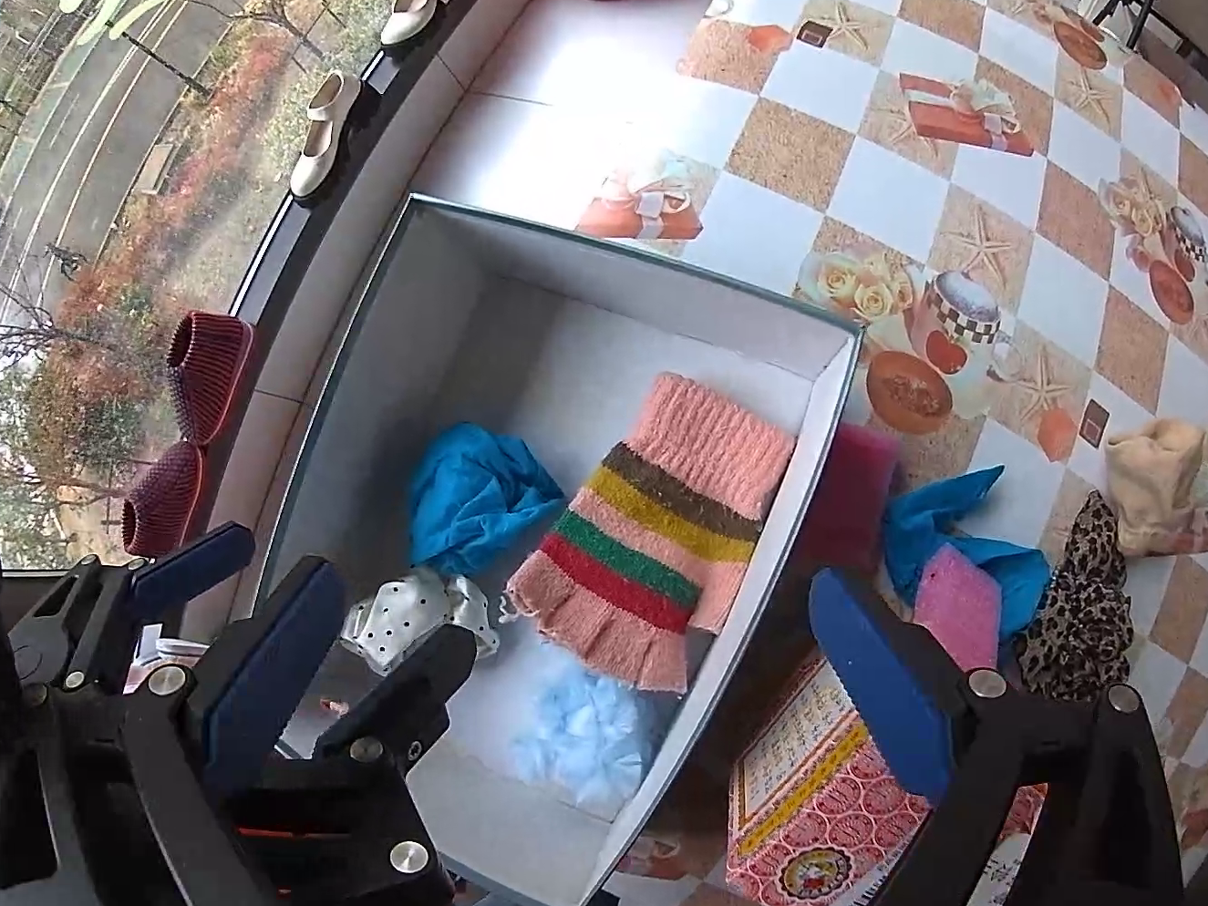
the blue cloth at (479, 486) width: 8 centimeters
greater camera distance (the pink sponge at (960, 605), the blue cloth at (479, 486)): the blue cloth
the striped cloth at (646, 556) depth: 25 centimeters
